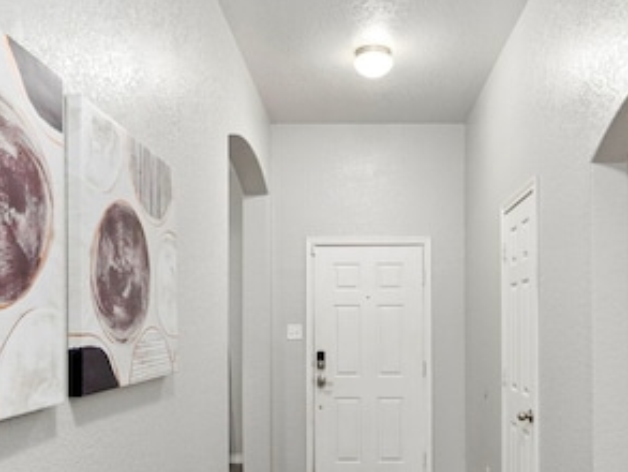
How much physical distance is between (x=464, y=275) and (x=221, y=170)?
2306mm

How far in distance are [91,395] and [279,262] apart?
332cm

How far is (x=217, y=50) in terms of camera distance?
3.21 meters

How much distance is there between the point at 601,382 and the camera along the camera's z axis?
2107 mm

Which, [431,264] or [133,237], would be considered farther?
[431,264]

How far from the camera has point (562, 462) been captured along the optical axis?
238 cm

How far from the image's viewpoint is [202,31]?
2925mm

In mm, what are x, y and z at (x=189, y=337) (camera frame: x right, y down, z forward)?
(-469, 395, 2498)

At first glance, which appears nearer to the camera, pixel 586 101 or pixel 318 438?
pixel 586 101

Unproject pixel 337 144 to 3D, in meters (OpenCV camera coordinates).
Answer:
(0.19, -0.65, 4.94)

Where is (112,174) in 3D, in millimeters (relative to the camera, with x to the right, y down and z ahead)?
(-506, -146, 1728)

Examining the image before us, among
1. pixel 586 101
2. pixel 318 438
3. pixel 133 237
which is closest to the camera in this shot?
pixel 133 237

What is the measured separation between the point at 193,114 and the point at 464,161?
8.83 ft

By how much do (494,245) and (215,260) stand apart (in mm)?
1708

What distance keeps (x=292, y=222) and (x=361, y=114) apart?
2.98 feet

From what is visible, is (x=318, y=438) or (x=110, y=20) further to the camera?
(x=318, y=438)

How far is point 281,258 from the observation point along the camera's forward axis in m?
4.89

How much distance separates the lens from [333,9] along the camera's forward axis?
328 centimetres

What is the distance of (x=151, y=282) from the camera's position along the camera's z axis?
1.98 meters

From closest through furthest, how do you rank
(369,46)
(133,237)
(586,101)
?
(133,237) → (586,101) → (369,46)

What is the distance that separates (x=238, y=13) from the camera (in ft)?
11.0

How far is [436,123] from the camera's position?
4924 millimetres

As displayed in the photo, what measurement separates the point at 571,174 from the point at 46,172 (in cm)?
182
